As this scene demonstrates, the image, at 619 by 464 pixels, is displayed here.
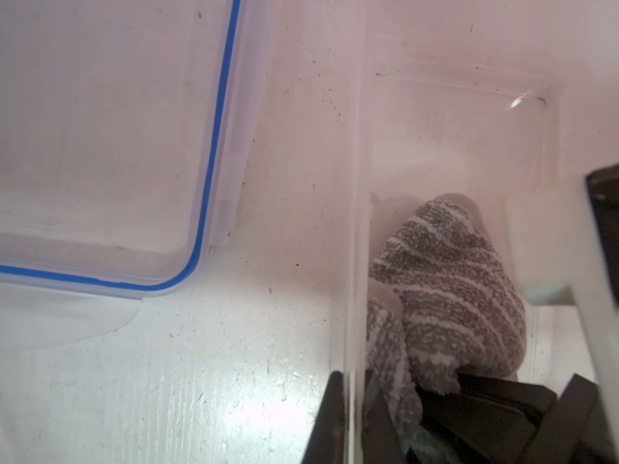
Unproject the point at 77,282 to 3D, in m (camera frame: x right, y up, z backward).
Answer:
(-0.103, -0.021, -0.147)

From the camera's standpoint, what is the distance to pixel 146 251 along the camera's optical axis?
0.487ft

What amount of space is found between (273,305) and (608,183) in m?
0.136

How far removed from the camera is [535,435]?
3.29 inches

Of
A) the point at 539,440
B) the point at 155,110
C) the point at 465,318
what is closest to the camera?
the point at 539,440

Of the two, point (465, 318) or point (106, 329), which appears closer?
point (465, 318)

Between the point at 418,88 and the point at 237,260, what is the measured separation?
0.423 feet

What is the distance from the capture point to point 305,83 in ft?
0.488

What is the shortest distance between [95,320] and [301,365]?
9.7cm

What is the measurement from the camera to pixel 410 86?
0.498ft

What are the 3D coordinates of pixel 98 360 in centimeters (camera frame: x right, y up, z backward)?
(-9.6, -5.5, -15.0)

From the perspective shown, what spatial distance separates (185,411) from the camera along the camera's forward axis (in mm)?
153

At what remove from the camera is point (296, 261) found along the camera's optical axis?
6.00 inches

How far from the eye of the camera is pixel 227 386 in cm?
15.3

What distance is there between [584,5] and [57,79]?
289 mm

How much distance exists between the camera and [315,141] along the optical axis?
0.150 metres

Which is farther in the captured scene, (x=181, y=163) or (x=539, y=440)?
(x=181, y=163)
